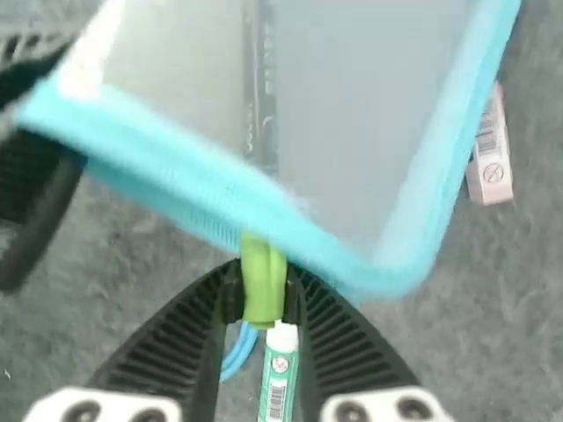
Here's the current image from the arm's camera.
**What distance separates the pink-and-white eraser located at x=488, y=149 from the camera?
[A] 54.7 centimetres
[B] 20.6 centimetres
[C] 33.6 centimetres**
B

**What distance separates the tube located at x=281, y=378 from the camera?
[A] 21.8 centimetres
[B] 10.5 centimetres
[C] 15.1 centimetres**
A

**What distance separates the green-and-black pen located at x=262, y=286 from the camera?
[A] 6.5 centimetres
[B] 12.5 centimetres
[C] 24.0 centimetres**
B

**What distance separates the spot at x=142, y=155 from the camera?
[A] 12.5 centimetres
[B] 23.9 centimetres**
A

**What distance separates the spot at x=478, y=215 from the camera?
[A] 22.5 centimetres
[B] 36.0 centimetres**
A

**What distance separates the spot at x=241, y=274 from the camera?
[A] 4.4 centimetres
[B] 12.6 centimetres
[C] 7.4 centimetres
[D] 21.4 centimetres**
B

